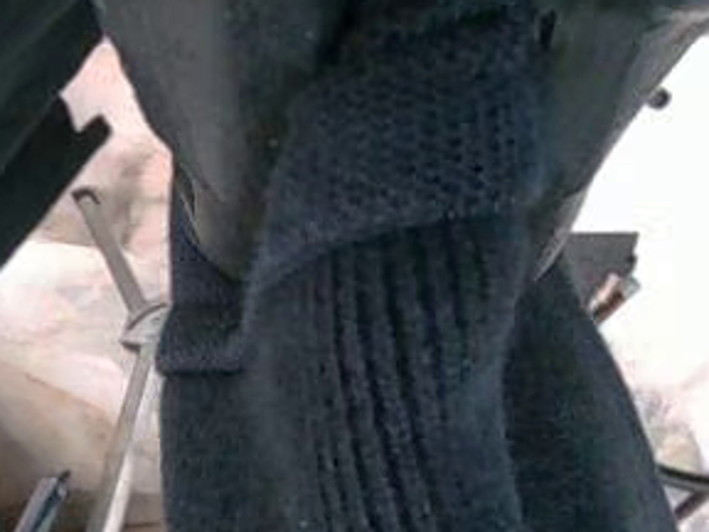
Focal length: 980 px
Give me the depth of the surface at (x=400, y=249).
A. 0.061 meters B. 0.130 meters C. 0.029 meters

A.

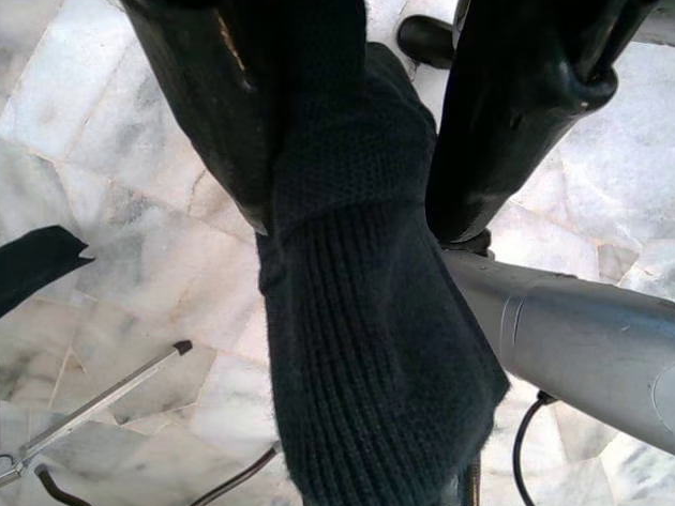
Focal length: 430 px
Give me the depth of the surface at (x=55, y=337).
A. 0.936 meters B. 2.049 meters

A.

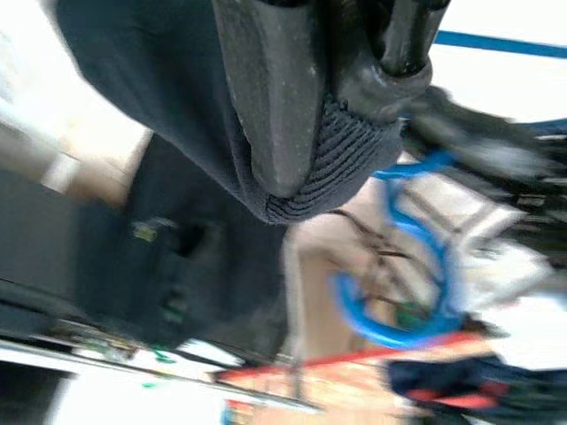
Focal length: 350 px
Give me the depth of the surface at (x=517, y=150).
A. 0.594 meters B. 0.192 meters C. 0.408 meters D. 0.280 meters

B.

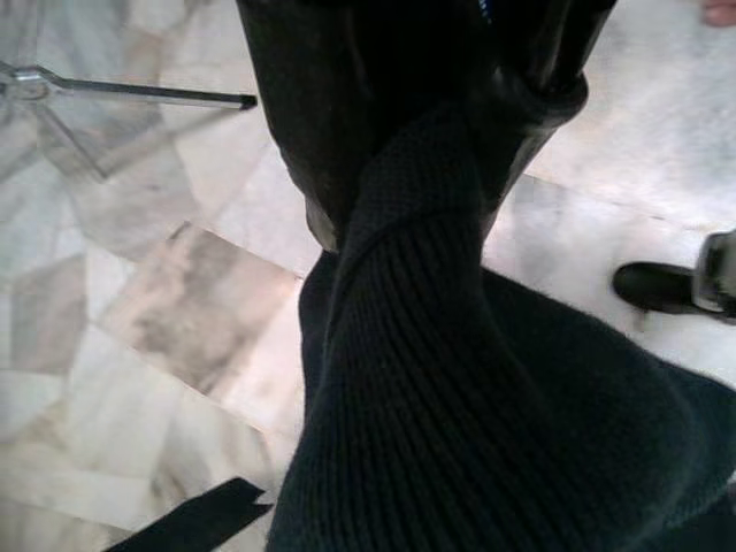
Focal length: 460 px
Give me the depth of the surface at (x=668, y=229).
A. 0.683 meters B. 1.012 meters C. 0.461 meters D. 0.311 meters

A.

